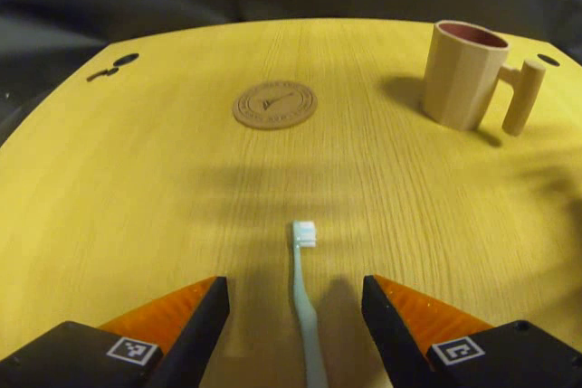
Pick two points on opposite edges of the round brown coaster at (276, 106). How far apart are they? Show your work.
Physical size ~ 9.6 cm
Edges: (233, 105), (317, 105)
Size in the image = 317 - 233 = 84 px
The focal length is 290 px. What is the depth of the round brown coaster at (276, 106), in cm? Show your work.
Depth = focal length * physical size / size in the image = 290 * 9.6 / 84 = 33.1 cm
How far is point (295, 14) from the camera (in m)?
0.516
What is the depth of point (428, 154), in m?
0.255
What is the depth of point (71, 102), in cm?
35.8
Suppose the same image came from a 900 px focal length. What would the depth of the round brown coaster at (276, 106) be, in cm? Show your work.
Depth = focal length * physical size / size in the image = 900 * 9.6 / 84 = 102.9 cm
